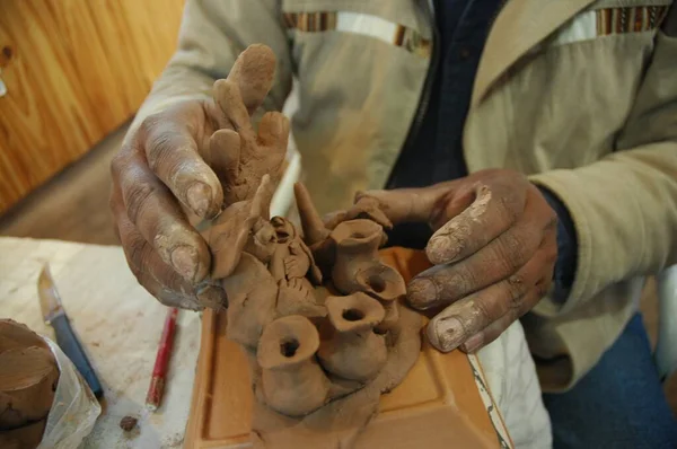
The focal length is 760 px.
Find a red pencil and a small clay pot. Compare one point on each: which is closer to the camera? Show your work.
Red pencil: pixel (161, 362), depth ≈ 60.0 cm
Small clay pot: pixel (291, 367), depth ≈ 39.7 cm
Compare the depths: 39.7 < 60.0
Answer: small clay pot
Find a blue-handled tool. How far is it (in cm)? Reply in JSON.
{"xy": [64, 329], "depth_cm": 61.7}
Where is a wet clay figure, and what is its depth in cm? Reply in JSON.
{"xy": [238, 129], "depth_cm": 47.9}
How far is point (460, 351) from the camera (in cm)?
48.7
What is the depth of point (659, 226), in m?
0.568
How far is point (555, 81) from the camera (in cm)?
60.0
